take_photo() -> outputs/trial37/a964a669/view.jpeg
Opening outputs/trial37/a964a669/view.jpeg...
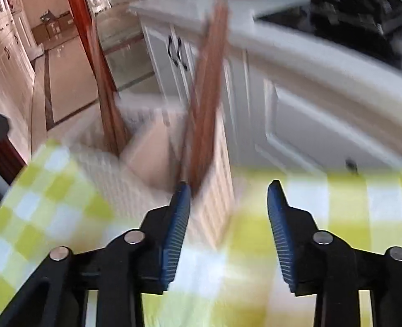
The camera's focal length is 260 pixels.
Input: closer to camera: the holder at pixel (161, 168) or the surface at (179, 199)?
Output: surface at (179, 199)
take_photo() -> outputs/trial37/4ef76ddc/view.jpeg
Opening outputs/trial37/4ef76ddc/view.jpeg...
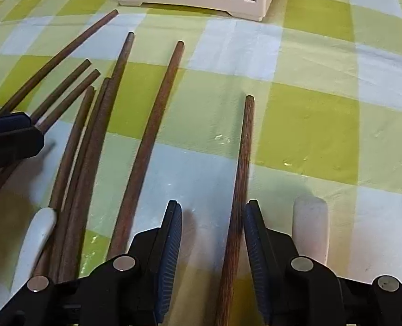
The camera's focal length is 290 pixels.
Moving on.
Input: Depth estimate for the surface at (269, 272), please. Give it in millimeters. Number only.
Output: 78
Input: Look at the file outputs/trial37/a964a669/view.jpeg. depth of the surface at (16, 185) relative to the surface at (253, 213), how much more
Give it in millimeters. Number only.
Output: 120
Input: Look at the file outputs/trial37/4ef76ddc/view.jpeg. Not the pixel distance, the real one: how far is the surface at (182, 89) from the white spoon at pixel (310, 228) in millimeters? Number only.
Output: 111
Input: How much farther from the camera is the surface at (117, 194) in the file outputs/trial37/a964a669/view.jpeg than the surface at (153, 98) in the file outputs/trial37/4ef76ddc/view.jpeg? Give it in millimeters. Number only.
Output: 103
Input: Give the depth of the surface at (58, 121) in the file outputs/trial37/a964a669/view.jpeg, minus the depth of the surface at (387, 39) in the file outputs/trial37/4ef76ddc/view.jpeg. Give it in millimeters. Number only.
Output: 1779
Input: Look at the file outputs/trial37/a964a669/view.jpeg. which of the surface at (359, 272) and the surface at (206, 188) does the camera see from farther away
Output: surface at (206, 188)
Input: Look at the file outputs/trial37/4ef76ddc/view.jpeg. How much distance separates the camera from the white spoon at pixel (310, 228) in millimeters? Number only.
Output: 117
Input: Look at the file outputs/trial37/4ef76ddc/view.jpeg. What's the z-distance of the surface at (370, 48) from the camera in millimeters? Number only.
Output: 173
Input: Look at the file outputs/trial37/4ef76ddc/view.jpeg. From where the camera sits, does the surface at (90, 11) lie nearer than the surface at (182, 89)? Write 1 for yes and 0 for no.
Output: 0
